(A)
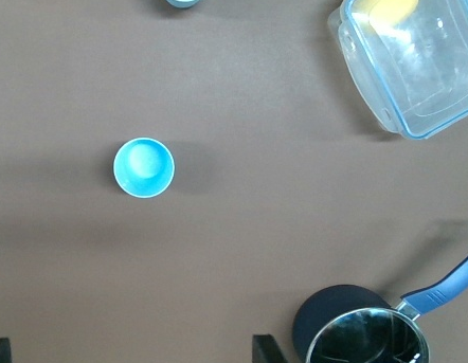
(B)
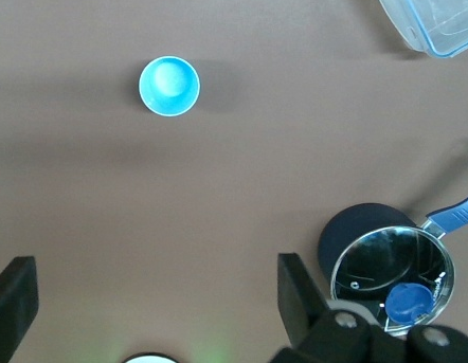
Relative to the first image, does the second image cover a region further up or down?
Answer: down
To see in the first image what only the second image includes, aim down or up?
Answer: down
